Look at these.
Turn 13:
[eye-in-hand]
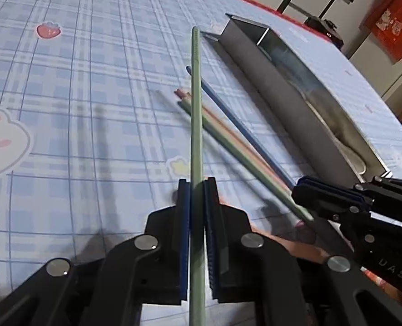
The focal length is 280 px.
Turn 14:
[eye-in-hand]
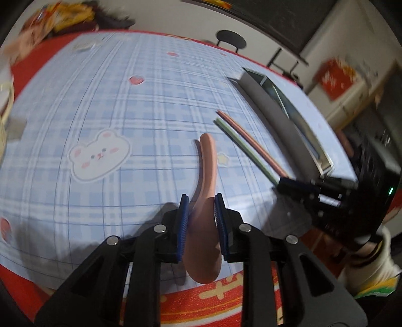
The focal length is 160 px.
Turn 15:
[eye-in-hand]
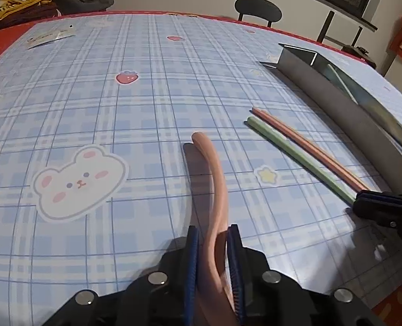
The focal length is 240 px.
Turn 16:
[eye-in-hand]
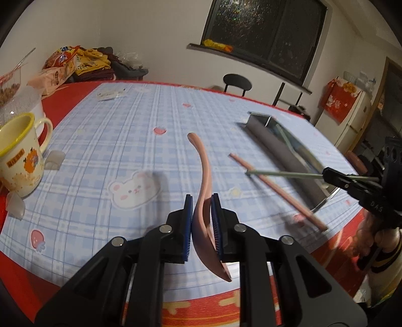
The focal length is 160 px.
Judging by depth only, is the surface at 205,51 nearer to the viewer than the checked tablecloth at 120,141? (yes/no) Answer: no
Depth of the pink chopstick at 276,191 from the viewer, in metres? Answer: 0.234 meters
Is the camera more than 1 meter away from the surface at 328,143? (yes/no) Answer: no
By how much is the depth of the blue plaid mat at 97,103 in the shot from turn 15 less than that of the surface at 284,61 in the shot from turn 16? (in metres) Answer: 1.103 meters
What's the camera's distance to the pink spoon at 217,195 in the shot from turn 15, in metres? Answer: 0.137 meters
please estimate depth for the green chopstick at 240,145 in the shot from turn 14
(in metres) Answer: 0.207 meters
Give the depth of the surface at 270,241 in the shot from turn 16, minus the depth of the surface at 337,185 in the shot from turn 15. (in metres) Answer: -0.110 meters
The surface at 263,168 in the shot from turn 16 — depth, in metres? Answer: 0.274 meters
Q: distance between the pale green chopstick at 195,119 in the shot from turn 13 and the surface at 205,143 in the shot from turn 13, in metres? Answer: 0.080 meters
